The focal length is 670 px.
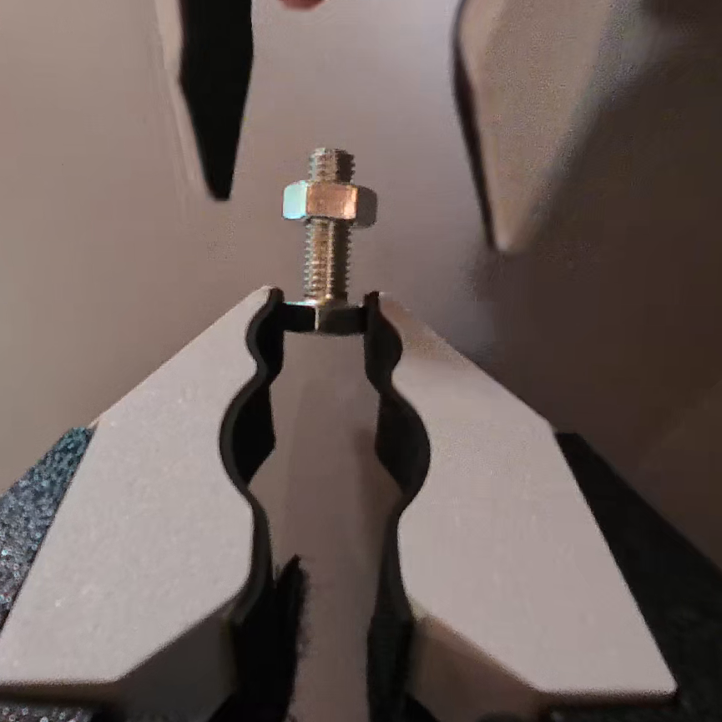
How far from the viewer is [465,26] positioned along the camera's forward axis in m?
0.080

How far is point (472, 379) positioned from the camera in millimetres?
107

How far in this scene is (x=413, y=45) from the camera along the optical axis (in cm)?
18.2

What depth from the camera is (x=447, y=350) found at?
114mm

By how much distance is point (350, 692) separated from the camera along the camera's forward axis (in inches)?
5.50

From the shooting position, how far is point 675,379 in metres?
0.122

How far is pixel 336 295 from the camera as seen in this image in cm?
13.4

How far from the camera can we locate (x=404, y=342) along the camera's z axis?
116 millimetres
